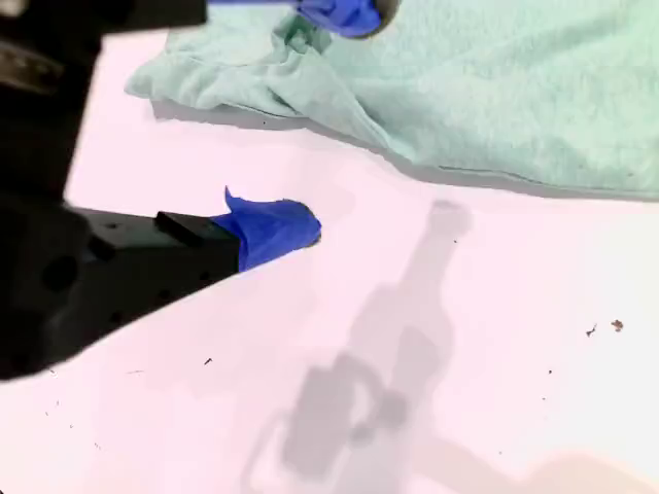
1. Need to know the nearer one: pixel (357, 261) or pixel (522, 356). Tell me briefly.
Pixel (522, 356) is nearer.
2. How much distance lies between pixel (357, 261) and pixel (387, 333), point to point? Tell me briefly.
It's about 1.3 in.
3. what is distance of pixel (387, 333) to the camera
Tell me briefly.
I'd say 5.9 in.
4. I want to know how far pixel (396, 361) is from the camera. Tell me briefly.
5.7 in from the camera.
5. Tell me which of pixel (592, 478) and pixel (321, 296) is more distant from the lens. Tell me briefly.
Pixel (321, 296), it's more distant.
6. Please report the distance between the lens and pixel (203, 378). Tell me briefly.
It's roughly 7.8 in from the lens.
